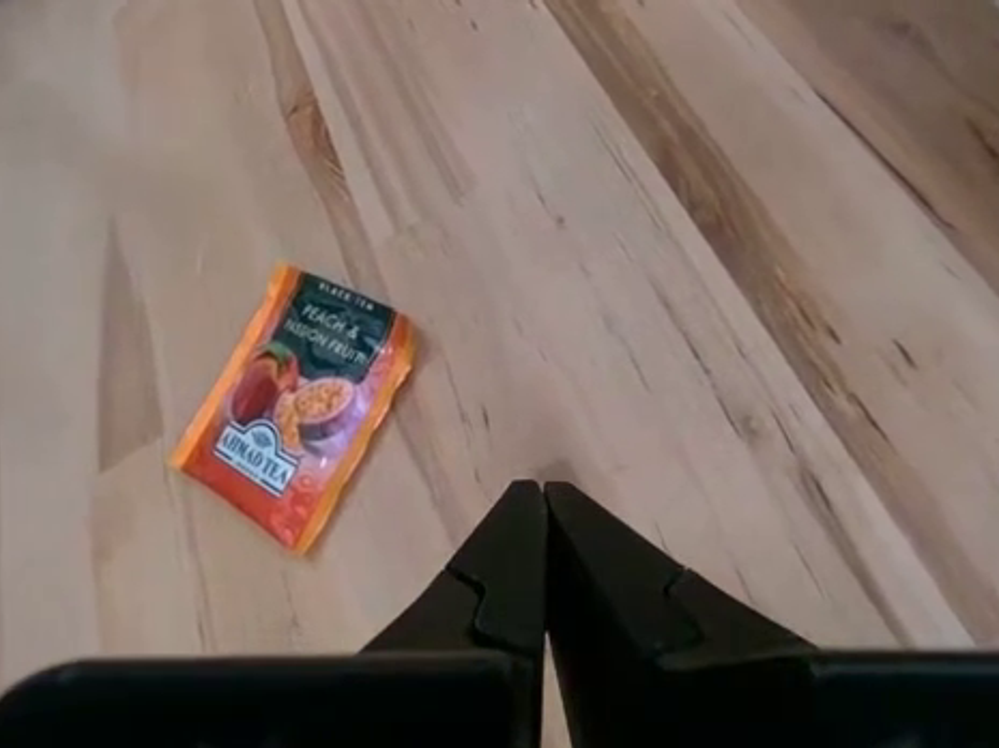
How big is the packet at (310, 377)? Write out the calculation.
Real span ≈ 7.5 cm
Endpoints: (238, 508), (357, 293)
Apparent span = √((357 − 238)² + (508 − 293)²) = 246 px
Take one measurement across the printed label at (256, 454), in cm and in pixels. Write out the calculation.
Real span ≈ 1.7 cm
Endpoints: (244, 473), (276, 427)
Apparent span = √((276 − 244)² + (473 − 427)²) = 56 px
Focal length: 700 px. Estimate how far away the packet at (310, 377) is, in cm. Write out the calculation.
Depth = focal length × real span / apparent span = 700 × 7.5 / 246 = 21.3 cm
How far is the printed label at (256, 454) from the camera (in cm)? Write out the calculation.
Depth = focal length × real span / apparent span = 700 × 1.7 / 56 = 21.2 cm
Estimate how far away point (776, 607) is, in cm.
14.8
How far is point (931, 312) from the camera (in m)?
0.154
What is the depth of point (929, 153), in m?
0.165
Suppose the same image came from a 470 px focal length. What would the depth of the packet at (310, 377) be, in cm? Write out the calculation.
Depth = focal length × real span / apparent span = 470 × 7.5 / 246 = 14.3 cm
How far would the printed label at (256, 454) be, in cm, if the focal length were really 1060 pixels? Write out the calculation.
Depth = focal length × real span / apparent span = 1060 × 1.7 / 56 = 32.2 cm
